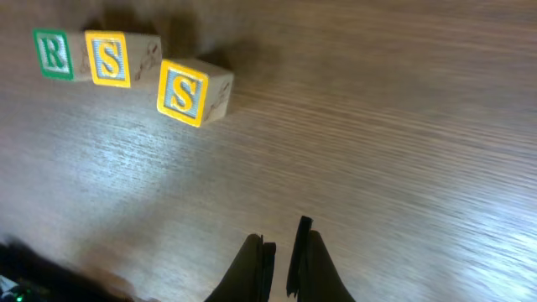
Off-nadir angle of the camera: 26 deg
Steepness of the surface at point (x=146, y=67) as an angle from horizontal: 90 deg
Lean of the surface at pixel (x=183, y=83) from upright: 87 deg
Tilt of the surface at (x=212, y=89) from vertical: 3 deg
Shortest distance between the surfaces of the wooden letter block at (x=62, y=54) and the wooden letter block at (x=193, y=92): 5.9 centimeters
